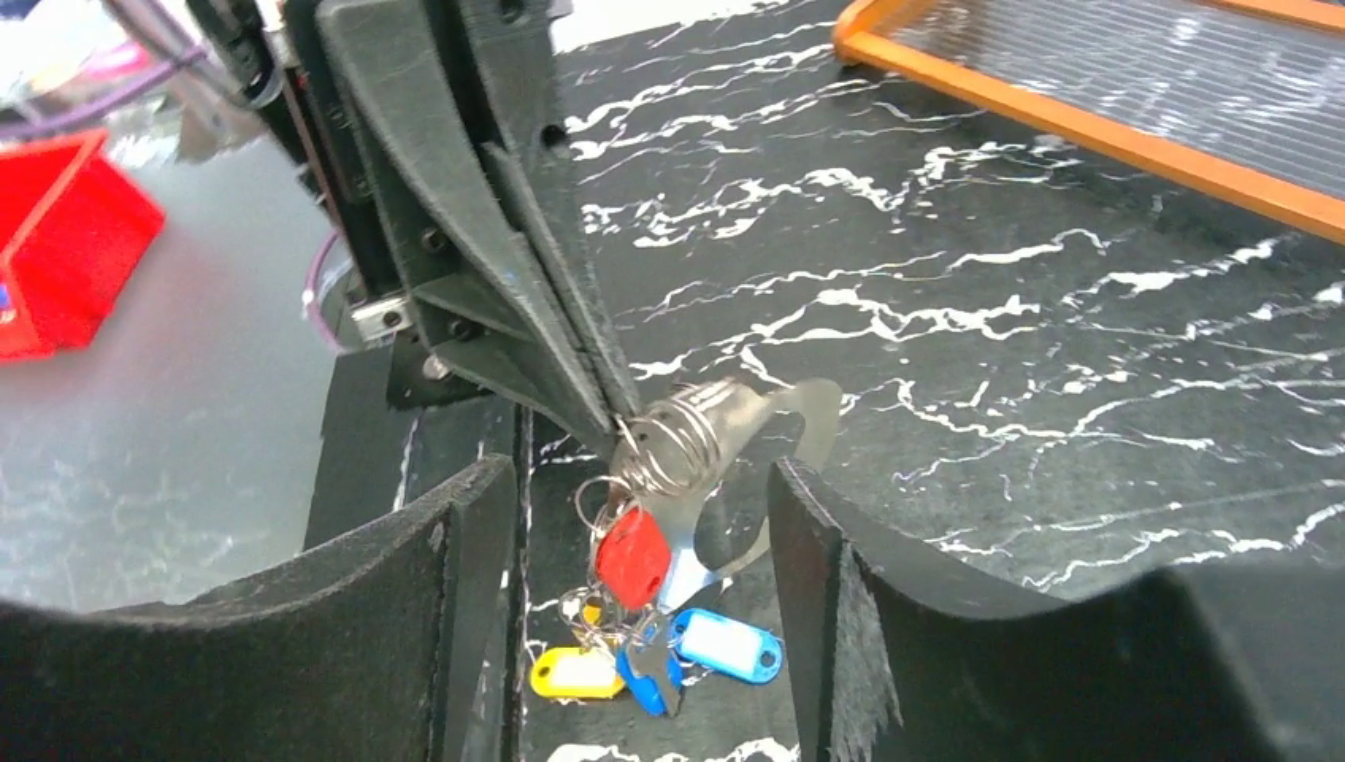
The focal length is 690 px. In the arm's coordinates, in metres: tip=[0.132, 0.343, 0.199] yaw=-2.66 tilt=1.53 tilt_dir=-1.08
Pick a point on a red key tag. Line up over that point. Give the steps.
Red key tag: pixel (632, 548)
Where the gripper would land: (661, 526)
Error right in the picture ≈ -0.009 m
Error up in the picture ≈ -0.003 m
Picture right, in the arm's axes = (cos(yaw), sin(yaw)) = (cos(-2.66), sin(-2.66)) = (-0.886, -0.463)
Picture up, in the arm's axes = (-sin(yaw), cos(yaw)) = (0.463, -0.886)
Move = error right * picture right + error up * picture up = -0.009 * (-0.886, -0.463) + (-0.003) * (0.463, -0.886) = (0.007, 0.007) m
Goal = tip + move = (0.132, 0.343) + (0.007, 0.007) = (0.139, 0.350) m
Distance to move = sqrt(0.007^2 + 0.007^2) = 0.010 m
Lined up before the move (within 0.02 m)? 0.010 < 0.02, so yes
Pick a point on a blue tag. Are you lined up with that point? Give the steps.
Blue tag: pixel (730, 646)
Where the gripper would land: (661, 526)
Error right in the picture ≈ 0.002 m
Error up in the picture ≈ 0.012 m (measured parallel to the ground, though from here the point appears below the landing spot)
Picture right, in the arm's axes = (cos(yaw), sin(yaw)) = (cos(-2.66), sin(-2.66)) = (-0.886, -0.463)
Picture up, in the arm's axes = (-sin(yaw), cos(yaw)) = (0.463, -0.886)
Move = error right * picture right + error up * picture up = 0.002 * (-0.886, -0.463) + 0.012 * (0.463, -0.886) = (0.004, -0.012) m
Goal = tip + move = (0.132, 0.343) + (0.004, -0.012) = (0.136, 0.331) m
Distance to move = sqrt(0.004^2 + (-0.012)^2) = 0.013 m
Lined up (within 0.02 m)? 0.013 < 0.02, so yes
